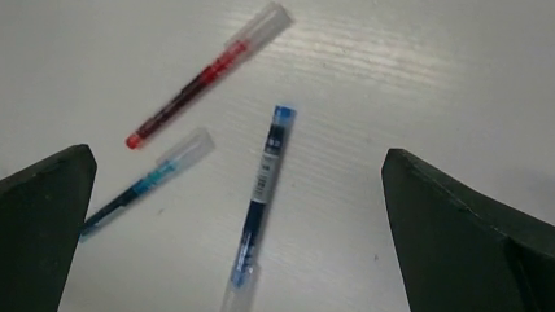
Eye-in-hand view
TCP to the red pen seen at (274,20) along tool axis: 15 cm
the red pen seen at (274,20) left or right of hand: Right
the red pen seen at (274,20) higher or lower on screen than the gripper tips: Higher
